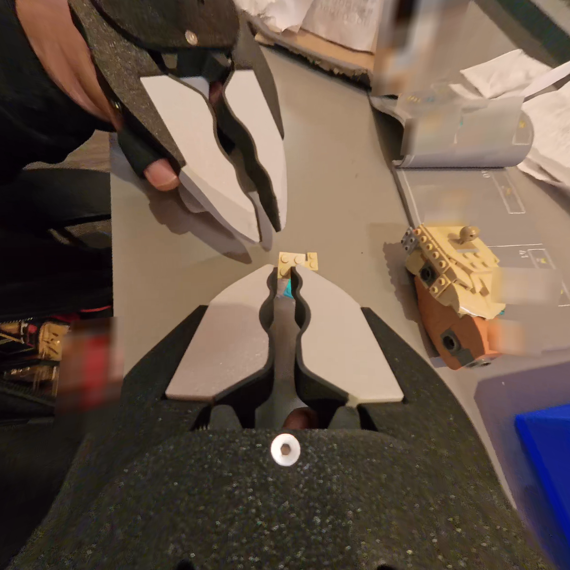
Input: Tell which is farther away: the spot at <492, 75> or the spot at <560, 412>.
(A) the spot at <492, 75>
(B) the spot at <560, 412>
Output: A
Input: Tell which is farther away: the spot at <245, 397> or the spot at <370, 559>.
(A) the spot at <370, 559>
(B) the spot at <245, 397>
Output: B
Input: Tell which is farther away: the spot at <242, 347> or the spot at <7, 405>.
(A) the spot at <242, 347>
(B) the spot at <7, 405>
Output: B
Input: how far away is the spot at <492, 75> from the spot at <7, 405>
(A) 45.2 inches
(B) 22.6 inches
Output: B
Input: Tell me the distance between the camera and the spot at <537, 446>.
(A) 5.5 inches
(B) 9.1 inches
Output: A
